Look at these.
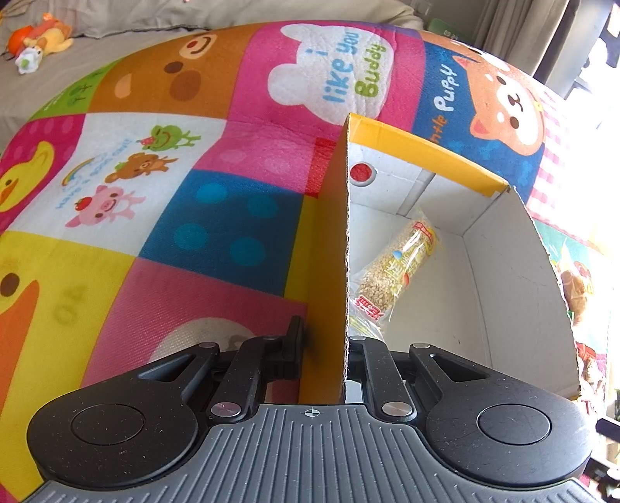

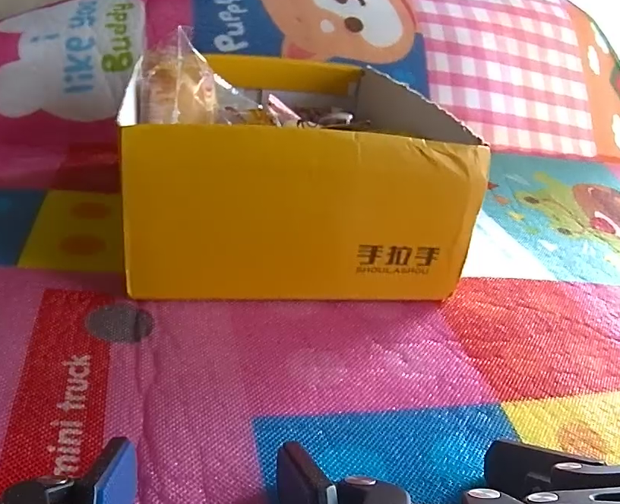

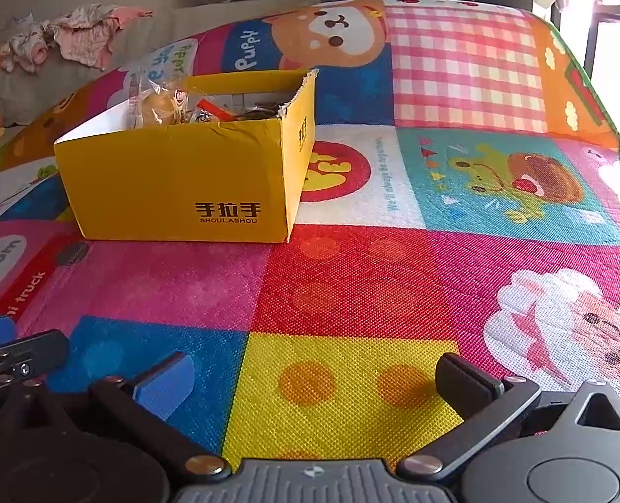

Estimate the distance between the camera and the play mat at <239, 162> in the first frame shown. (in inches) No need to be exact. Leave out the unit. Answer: 9
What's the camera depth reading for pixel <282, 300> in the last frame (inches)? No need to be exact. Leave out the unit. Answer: 8
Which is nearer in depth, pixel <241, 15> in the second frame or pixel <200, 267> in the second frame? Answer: pixel <200, 267> in the second frame
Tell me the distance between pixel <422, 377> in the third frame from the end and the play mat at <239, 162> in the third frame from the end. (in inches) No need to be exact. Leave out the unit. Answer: 9
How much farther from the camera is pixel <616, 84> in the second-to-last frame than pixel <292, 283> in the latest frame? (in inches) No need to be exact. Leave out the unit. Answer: 14
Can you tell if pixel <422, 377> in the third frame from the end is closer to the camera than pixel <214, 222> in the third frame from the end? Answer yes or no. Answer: yes
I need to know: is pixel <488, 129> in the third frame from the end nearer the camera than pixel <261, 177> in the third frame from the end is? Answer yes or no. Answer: no
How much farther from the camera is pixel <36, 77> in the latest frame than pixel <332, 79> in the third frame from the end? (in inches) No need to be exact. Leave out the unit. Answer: 29
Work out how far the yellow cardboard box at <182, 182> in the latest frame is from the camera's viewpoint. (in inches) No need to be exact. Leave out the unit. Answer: 8
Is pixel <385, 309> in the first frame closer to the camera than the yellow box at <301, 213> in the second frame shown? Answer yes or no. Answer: yes
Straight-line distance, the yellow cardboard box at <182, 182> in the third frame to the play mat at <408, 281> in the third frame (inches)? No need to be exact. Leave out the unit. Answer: 6
